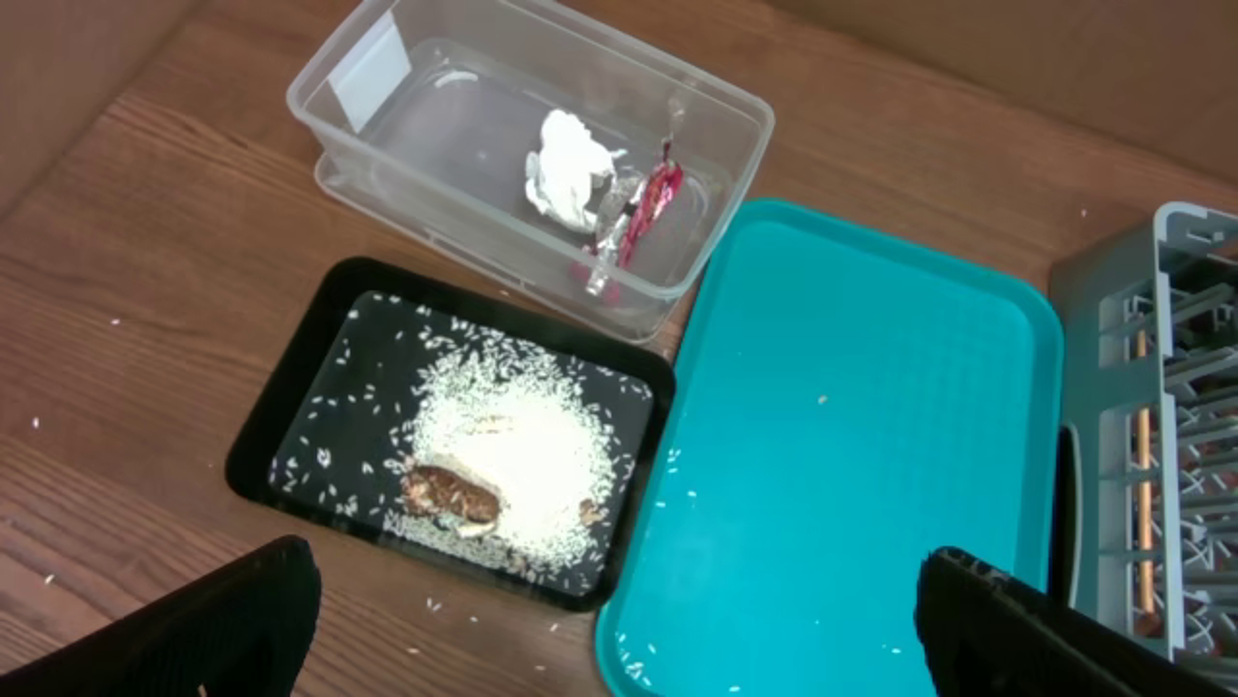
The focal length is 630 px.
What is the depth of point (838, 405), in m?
0.496
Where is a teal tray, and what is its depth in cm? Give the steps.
Position in the image: (861, 438)
Edge pixels: (663, 436), (1050, 555)
Size in pixels = sqrt((1050 - 663)^2 + (555 - 436)^2) = 405 px
Actual size: about 30.5 cm
Depth = focal length * actual size / size in pixels = 630 * 30.5 / 405 = 47.4 cm
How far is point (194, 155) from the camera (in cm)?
51.5
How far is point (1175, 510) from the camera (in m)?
0.393
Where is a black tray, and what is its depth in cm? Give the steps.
Position in the image: (345, 428)
Edge pixels: (276, 369), (641, 491)
Size in pixels = sqrt((641 - 276)^2 + (491 - 369)^2) = 385 px
Actual size: about 27.9 cm
Depth = focal length * actual size / size in pixels = 630 * 27.9 / 385 = 45.7 cm
